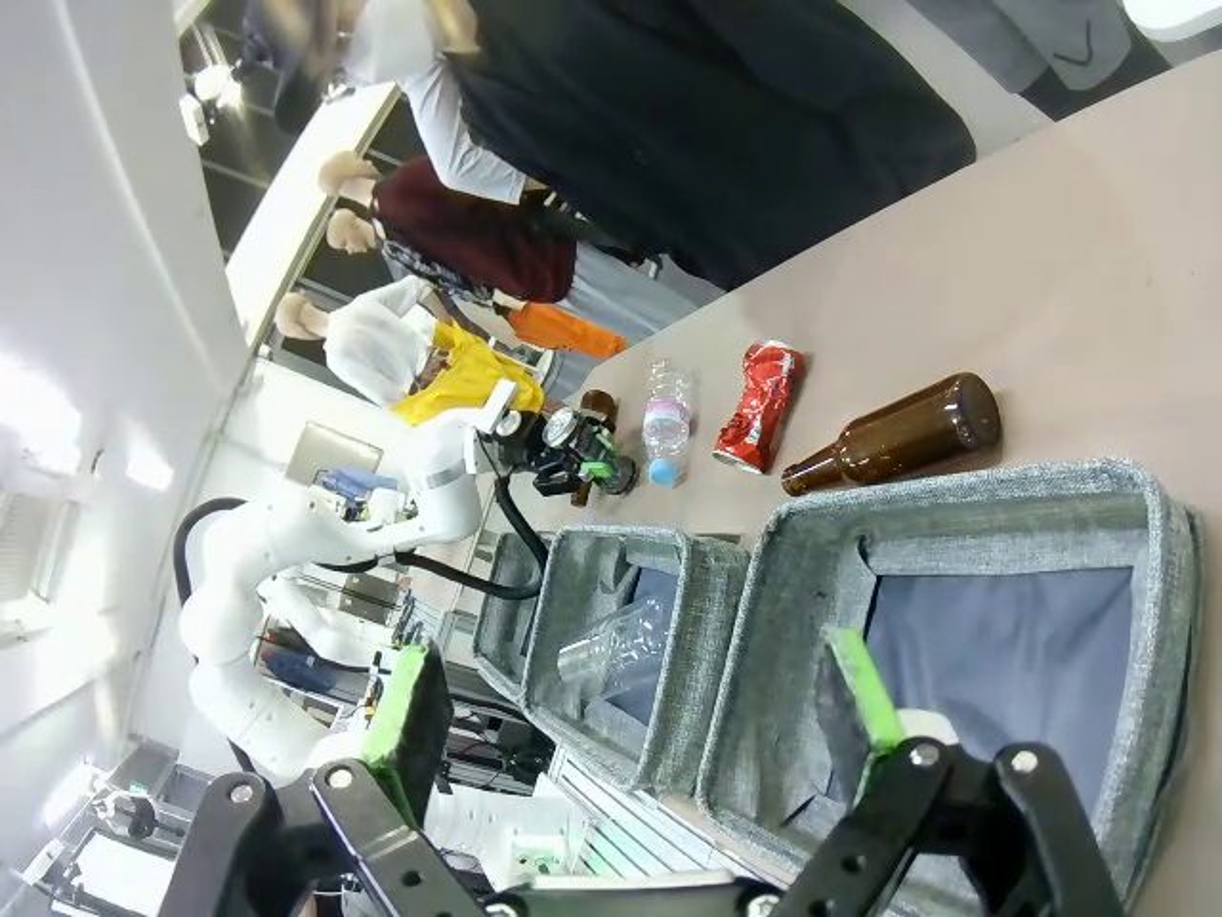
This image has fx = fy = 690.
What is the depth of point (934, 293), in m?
0.510
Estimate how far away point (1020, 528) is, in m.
0.350
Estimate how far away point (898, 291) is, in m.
0.553
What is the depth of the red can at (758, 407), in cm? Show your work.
Actual size ≈ 12.7 cm
Edges: (739, 467), (780, 342)
Size in the image = √((780 − 739)² + (467 − 342)²) = 132 px
Depth = focal length × actual size ÷ size in the image = 690 × 12.7 ÷ 132 = 66.4 cm
